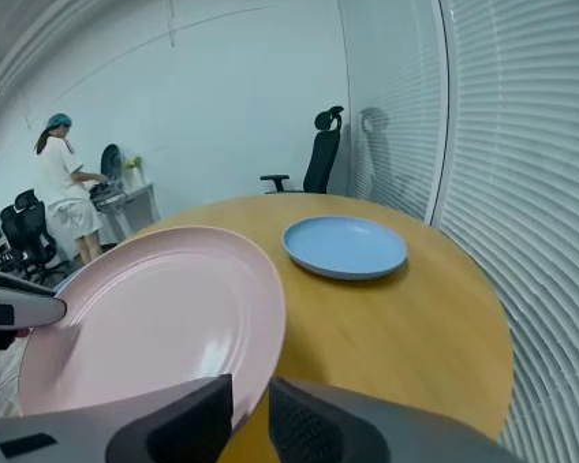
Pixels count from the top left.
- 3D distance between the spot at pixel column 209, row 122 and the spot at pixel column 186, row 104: 1 ft.
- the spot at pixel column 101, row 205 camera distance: 5 ft.
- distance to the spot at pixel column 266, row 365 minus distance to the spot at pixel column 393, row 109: -3 ft.
